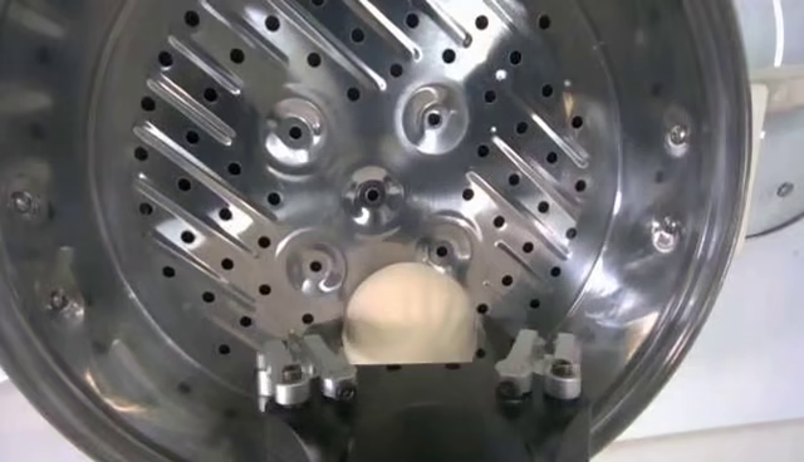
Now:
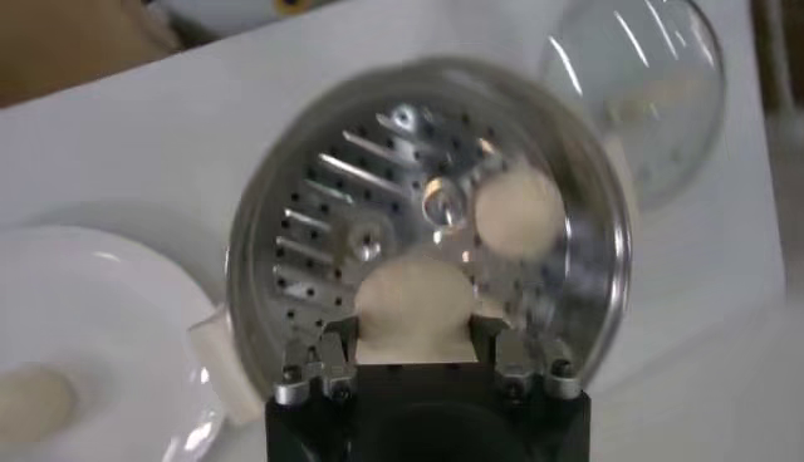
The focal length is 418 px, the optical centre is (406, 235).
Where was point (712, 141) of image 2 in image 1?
out of view
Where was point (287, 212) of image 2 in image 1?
[172, 48]
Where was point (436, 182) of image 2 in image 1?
[430, 76]
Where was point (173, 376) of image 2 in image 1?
hidden
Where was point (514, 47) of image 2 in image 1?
out of view
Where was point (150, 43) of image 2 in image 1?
out of view
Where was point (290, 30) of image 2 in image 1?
out of view
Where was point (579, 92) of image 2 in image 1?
hidden
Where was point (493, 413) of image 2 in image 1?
on the gripper
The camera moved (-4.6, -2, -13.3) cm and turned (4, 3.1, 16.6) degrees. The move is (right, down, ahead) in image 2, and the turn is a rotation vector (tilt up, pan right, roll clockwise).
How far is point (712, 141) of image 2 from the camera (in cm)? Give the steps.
Same point in image 1: out of view, so can't triangulate
Depth by eye ≈ 56.7 cm
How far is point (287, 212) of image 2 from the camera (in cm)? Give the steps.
Same point in image 1: (172, 48)
Lens distortion: small
Corrected for the turn = (172, 48) rotated by (-4, -3.1, -16.6) degrees = (107, 154)
Shift in x = 107 − 287 = -180 px
Pixels from centre = 107 − 406 = -299 px
Depth = (focal length × move right − pixels from centre × move ahead) / shift = (418 × (-4.6) − (-299) × (-13.3)) / (-180) = (-1922.8 − 3976.7) / (-180) = -5899.5 / (-180) = 32.8 cm
